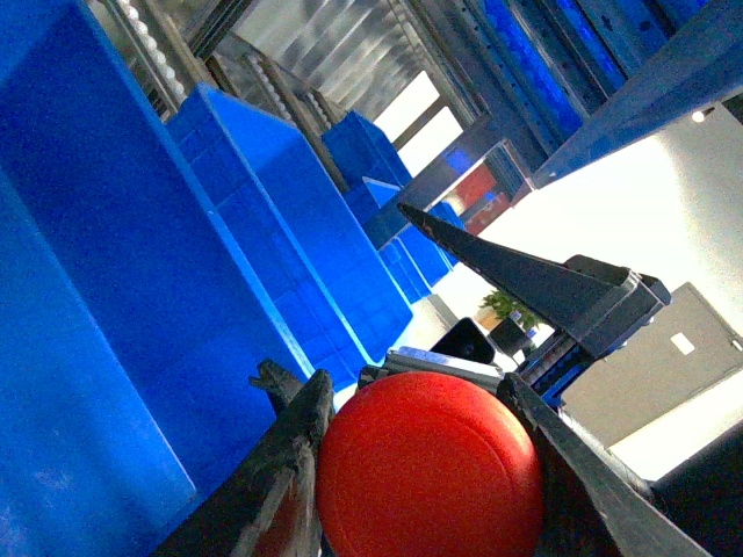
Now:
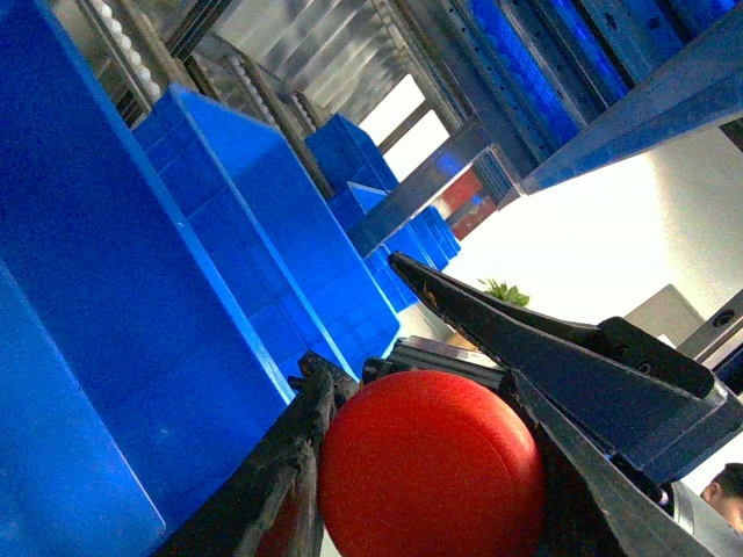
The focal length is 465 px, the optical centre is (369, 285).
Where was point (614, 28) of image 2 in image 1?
[610, 29]
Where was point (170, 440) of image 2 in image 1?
[201, 411]
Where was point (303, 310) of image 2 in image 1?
[321, 296]
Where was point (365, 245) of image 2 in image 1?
[379, 238]
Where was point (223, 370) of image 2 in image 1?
[250, 346]
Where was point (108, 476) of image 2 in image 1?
[144, 443]
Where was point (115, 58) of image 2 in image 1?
[141, 58]
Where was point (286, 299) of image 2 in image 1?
[305, 286]
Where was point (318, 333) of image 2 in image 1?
[337, 319]
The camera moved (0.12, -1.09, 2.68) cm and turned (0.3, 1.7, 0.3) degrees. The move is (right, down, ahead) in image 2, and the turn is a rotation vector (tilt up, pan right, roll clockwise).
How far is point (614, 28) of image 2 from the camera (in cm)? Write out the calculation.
In image 1: (610, 29)
Lens distortion: small
With the camera's turn undone = (610, 29) rotated by (-0.3, -1.7, -0.3) degrees = (591, 35)
Shift in x = 591 - 614 = -23 px
Pixels from centre = 591 - 369 = 222 px
Depth = (focal length * move right - pixels from centre * move ahead) / shift = (465 * 0.12 - 222 * 2.68) / (-23) = (55.8 - 594.96) / (-23) = -539.16 / (-23) = 23.4 cm
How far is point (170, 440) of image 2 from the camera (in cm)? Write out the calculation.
In image 1: (201, 411)
Lens distortion: small
With the camera's turn undone = (201, 411) rotated by (-0.3, -1.7, -0.3) degrees = (186, 416)
Shift in y = 416 - 440 = -24 px
Pixels from centre = 416 - 285 = 131 px
Depth = (focal length * move down - pixels from centre * move ahead) / shift = (465 * (-1.09) - 131 * 2.68) / (-24) = (-506.85 - 351.08) / (-24) = -857.93 / (-24) = 35.7 cm
